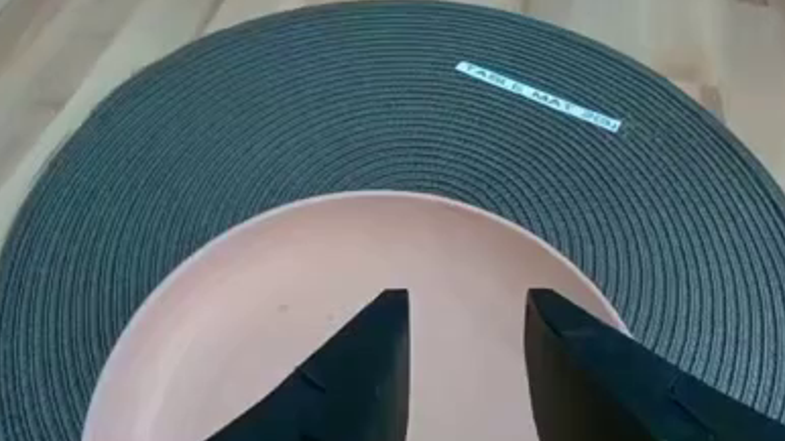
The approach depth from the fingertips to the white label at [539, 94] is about 0.278 metres.
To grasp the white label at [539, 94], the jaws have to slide right.
